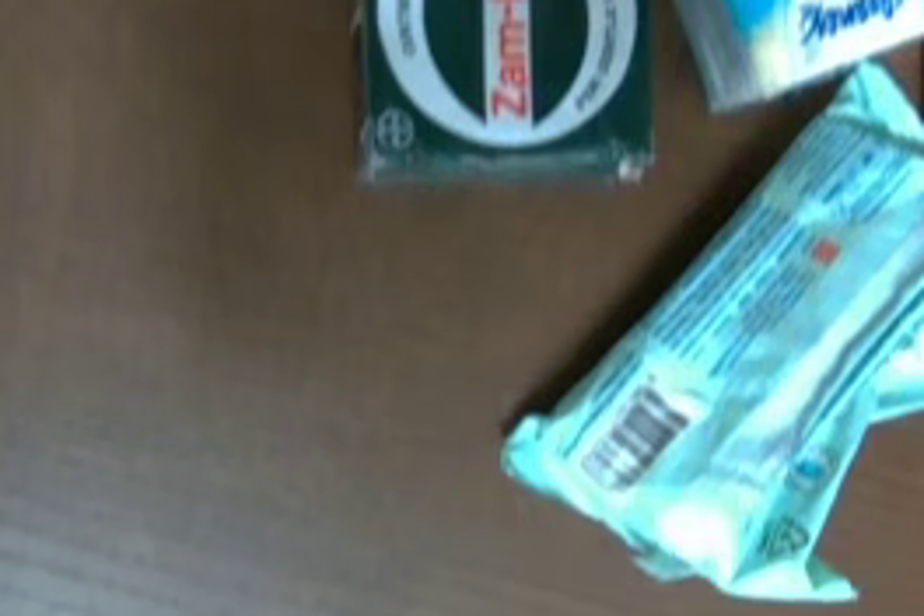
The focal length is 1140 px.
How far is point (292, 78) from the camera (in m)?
0.258
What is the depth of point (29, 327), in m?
0.252
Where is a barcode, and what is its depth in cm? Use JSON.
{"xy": [656, 421], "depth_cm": 24.4}
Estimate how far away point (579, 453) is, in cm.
24.9
